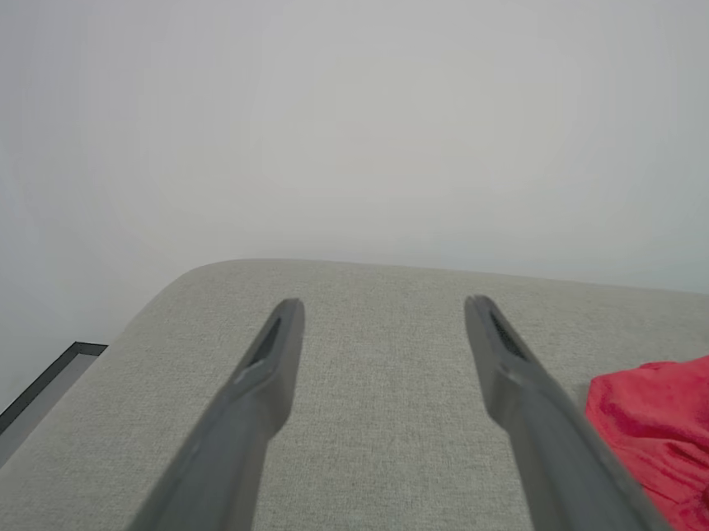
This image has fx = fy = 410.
pixel 336,25 / the dark floor strip at 12,411 distance: 80.4 centimeters
the dark floor strip at 12,411 depth estimate: 70.8 centimeters
sensor-to-pixel 708,169 distance: 51.8 centimeters
pixel 495,339–pixel 66,310 distance: 87.9 centimeters
estimated 3D distance, pixel 232,55 to pixel 44,439: 44.6 centimeters
distance camera to pixel 232,55: 50.6 centimeters
